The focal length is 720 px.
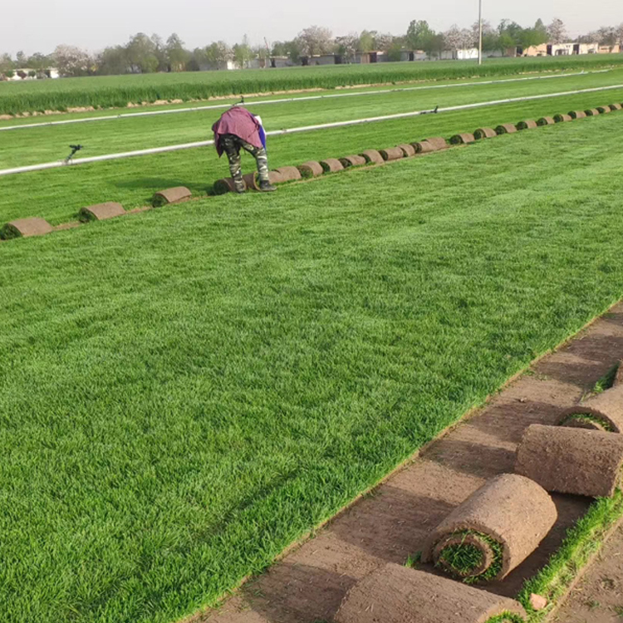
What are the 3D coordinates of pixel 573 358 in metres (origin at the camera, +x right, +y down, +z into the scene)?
(2.06, 0.37, 5.67)

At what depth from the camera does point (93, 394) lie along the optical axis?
5.32 m

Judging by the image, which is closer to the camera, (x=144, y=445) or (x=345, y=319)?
(x=144, y=445)

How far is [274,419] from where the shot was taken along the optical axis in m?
4.76

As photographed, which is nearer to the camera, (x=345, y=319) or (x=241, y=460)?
(x=241, y=460)

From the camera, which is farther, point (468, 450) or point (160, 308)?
point (160, 308)

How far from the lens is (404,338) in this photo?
19.8 feet

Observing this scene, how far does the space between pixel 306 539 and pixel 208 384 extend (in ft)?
6.50

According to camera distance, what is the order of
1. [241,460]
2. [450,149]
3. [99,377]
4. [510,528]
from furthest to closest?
[450,149] > [99,377] > [241,460] > [510,528]

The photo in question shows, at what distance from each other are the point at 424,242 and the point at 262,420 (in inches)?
197

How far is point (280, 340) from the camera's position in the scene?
6121 mm

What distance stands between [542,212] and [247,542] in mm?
8275

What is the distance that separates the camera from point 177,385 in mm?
5363

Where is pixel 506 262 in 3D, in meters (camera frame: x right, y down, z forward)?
(2.18, -0.54, 8.06)

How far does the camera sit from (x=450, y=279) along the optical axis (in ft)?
24.8

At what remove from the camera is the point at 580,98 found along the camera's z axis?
1273 inches

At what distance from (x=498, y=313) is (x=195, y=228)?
546cm

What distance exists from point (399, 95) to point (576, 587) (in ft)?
138

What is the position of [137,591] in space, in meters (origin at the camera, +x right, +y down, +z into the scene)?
(-0.78, 1.26, 3.25)

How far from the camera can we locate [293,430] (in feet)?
15.2

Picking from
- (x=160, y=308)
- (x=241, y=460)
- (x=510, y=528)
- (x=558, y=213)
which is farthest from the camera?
(x=558, y=213)

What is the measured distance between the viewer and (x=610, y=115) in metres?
24.0

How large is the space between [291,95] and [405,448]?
47.7 m
